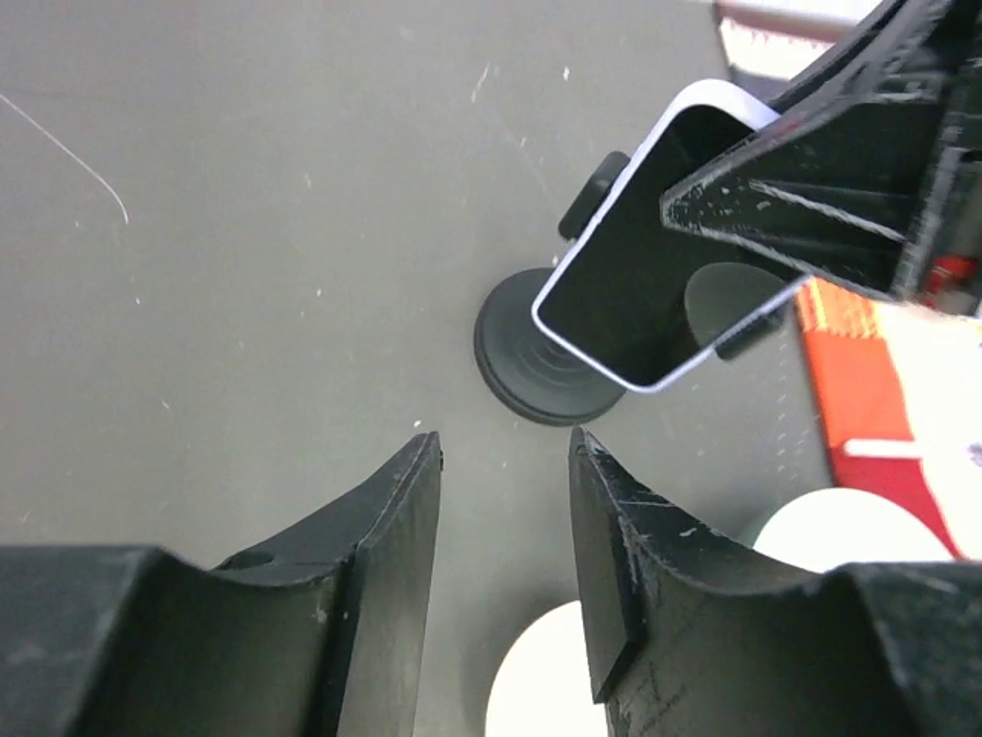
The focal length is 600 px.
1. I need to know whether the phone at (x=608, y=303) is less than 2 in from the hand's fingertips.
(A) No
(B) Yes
(A)
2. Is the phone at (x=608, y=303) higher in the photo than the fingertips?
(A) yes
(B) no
(A)
